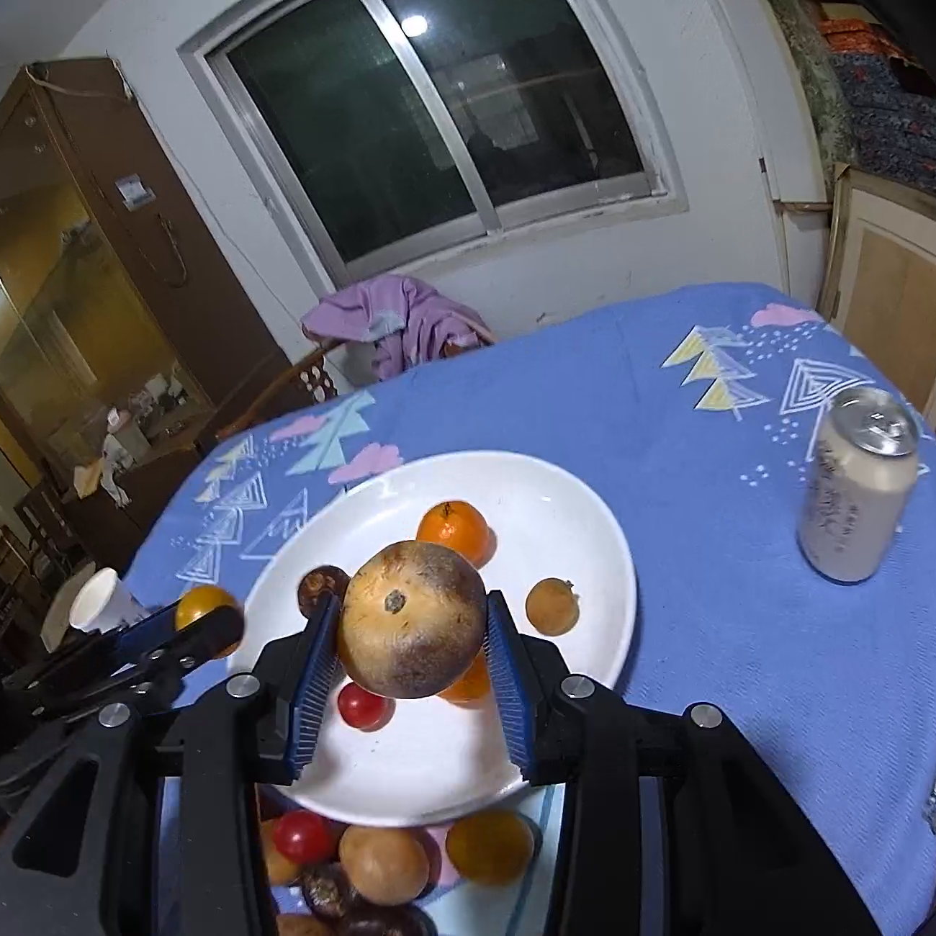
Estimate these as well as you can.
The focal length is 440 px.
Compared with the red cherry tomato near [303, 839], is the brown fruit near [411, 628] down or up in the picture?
up

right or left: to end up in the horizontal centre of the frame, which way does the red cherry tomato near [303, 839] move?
right

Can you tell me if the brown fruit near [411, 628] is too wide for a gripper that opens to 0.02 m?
yep

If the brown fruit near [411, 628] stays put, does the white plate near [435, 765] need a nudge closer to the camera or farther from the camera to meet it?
closer

